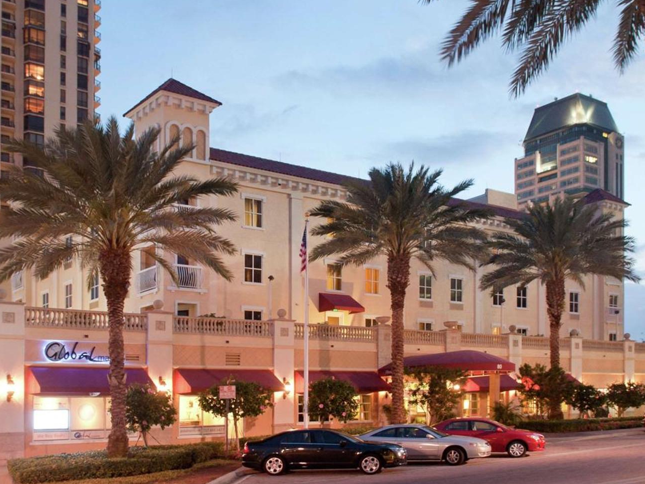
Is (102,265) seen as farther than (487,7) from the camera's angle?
Yes

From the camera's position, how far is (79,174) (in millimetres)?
28591

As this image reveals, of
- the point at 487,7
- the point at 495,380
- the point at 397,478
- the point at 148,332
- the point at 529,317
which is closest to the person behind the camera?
the point at 487,7

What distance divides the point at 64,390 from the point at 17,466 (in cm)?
736

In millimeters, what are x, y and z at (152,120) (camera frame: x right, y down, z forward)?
(-8450, -6037, 45549)

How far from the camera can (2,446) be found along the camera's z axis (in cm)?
3387

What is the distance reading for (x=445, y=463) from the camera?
3133 cm

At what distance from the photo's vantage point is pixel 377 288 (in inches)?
2088

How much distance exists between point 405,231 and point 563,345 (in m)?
20.7

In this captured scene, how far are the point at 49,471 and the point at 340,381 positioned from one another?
58.1ft

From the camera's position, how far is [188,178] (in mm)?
31734

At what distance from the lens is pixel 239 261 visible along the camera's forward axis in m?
46.7

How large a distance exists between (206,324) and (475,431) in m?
12.6

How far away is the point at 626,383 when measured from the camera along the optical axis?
57249 millimetres

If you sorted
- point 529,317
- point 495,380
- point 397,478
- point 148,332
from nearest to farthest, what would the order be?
point 397,478
point 148,332
point 495,380
point 529,317

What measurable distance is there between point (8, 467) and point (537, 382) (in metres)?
29.4

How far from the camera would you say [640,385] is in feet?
176

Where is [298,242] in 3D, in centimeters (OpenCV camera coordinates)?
(-124, 3, 4855)

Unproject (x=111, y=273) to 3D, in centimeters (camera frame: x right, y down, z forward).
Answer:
(-680, 100, 2958)

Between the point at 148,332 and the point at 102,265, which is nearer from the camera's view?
the point at 102,265

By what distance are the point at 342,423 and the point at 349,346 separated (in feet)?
14.0

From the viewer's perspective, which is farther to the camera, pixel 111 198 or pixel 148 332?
pixel 148 332

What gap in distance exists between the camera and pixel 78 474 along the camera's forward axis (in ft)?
83.7
